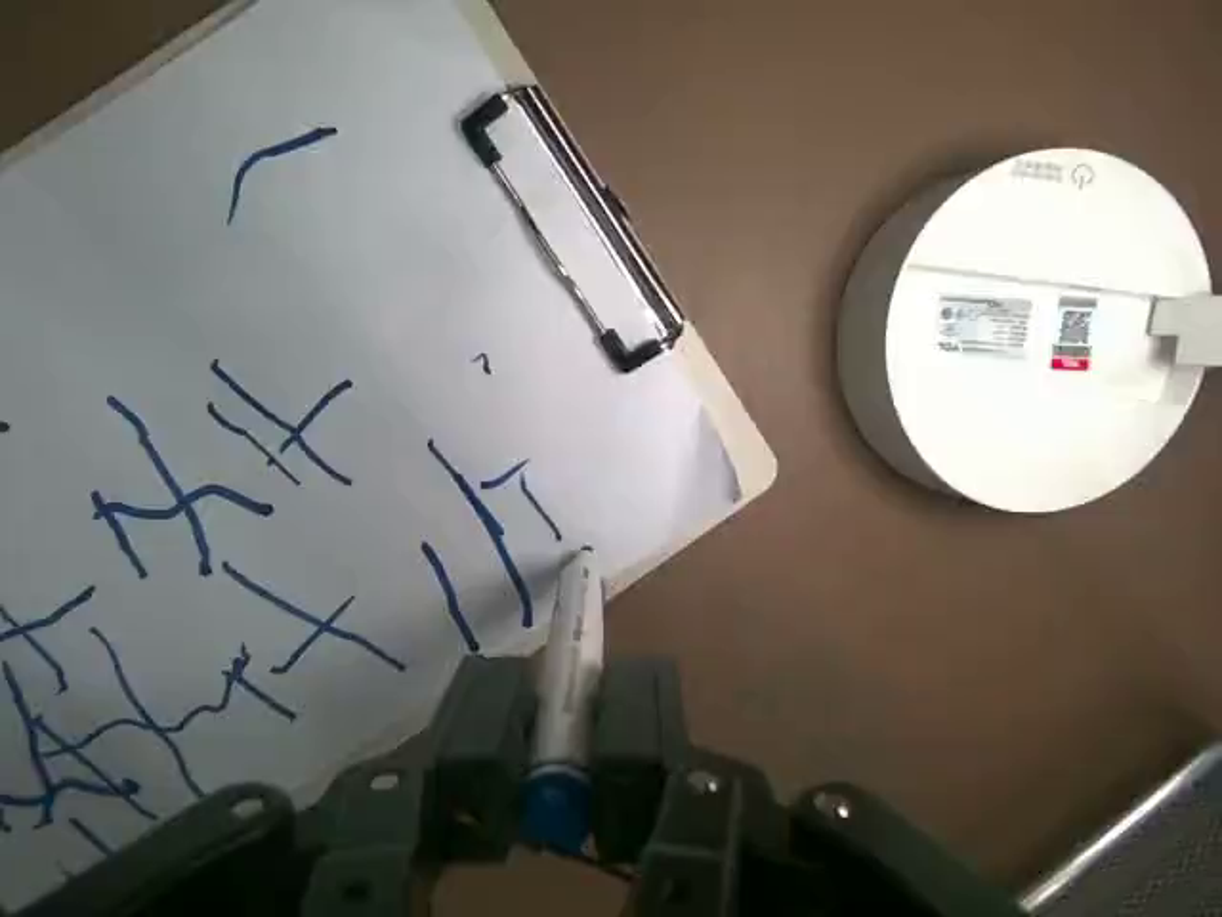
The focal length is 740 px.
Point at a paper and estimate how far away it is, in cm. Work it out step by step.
Location: (319, 428)
Opposite edges: (41, 151), (399, 731)
Span in the image = sqrt((399 - 41)^2 + (731 - 151)^2) = 682 px
Actual span: about 21.5 cm
Distance from the camera = focal length * actual span / span in the image = 740 * 21.5 / 682 = 23.3 cm
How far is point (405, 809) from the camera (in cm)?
9.4
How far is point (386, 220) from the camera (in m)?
0.233
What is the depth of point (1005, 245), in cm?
23.3
